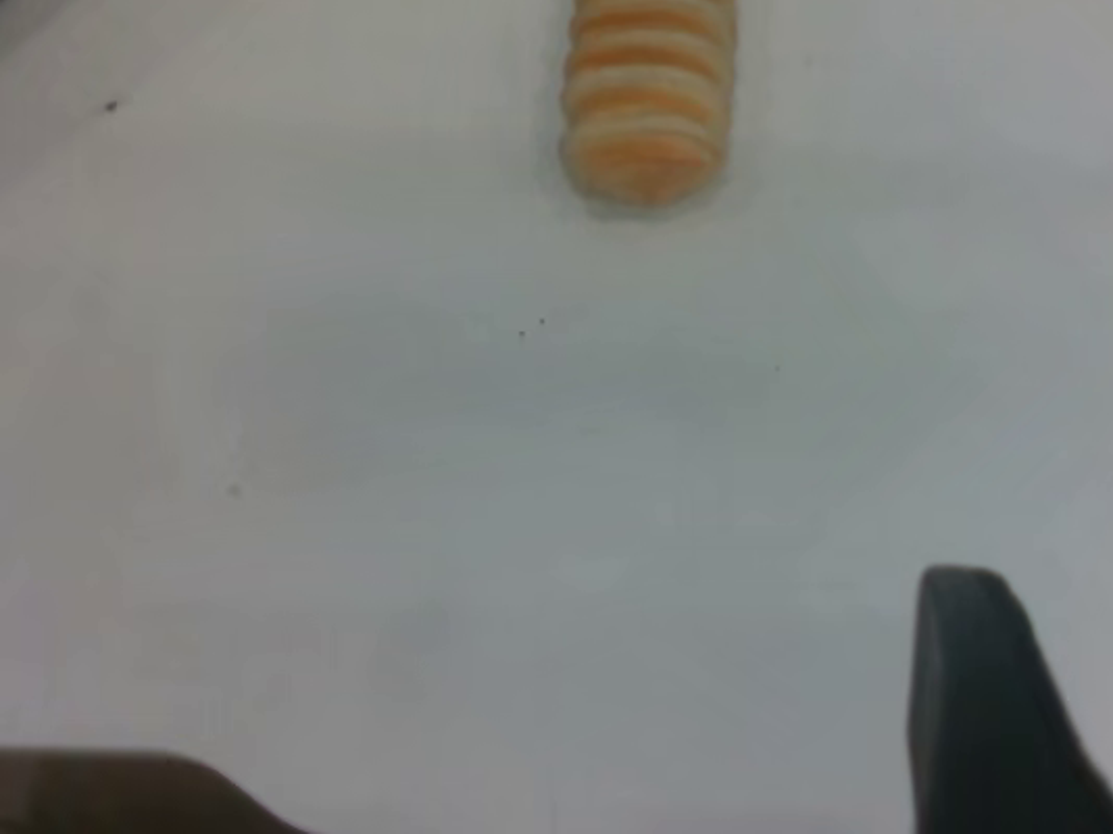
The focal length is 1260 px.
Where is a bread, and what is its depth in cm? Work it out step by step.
Location: (651, 67)
Edges: (571, 34), (733, 43)
Size in pixels = sqrt((733 - 571)**2 + (43 - 34)**2) = 162 px
True size ~ 6.2 cm
Depth = focal length * true size / size in pixels = 1260 * 6.2 / 162 = 48.2 cm
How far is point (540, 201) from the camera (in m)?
0.492
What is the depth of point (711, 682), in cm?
41.5
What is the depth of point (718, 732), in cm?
40.8
